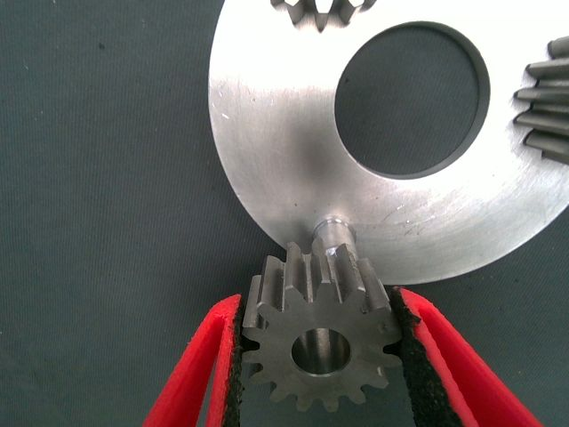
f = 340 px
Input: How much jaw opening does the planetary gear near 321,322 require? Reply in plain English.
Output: Just about 38 mm.
